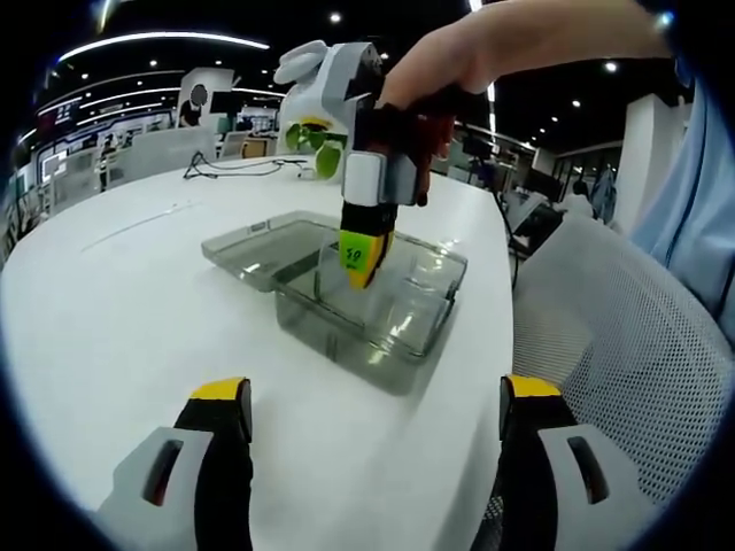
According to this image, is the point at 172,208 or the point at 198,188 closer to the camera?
the point at 172,208

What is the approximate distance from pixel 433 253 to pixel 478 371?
13.3cm

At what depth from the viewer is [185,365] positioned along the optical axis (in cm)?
12.2

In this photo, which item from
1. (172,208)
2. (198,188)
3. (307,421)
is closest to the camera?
(307,421)

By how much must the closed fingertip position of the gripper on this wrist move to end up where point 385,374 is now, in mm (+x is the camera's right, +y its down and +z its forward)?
(5, 13, 46)

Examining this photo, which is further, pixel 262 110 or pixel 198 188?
pixel 262 110

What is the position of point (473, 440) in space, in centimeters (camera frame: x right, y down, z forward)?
(6.5, 10.9, 12.1)

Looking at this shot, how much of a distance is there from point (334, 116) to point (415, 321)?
182mm

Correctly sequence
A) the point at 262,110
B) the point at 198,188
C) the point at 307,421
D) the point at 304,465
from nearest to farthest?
the point at 304,465, the point at 307,421, the point at 198,188, the point at 262,110

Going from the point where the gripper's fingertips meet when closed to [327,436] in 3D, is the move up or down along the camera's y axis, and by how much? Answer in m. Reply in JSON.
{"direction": "down", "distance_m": 0.034}

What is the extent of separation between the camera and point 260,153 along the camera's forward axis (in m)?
3.44

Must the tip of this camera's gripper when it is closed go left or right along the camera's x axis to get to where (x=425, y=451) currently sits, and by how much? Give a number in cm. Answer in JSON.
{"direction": "right", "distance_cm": 2.7}

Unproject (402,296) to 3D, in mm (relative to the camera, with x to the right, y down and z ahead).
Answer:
(30, 23, 248)

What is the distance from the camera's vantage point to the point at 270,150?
354.7 cm

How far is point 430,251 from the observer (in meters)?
0.26

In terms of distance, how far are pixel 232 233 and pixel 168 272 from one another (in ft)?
0.30

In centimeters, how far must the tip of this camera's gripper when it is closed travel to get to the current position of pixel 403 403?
4.1

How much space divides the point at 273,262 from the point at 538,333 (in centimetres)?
29.6

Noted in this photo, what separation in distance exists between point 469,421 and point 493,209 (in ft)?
3.21

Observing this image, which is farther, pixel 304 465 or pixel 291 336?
pixel 291 336

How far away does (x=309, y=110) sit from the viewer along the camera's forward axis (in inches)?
5.33

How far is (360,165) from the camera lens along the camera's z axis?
0.13 metres

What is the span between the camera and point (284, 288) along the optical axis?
5.96 inches

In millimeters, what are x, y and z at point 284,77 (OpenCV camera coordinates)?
(-64, -141, 122)

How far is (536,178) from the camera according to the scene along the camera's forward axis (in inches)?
100.40

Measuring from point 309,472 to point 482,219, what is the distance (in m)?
0.73

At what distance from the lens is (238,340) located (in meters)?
0.16
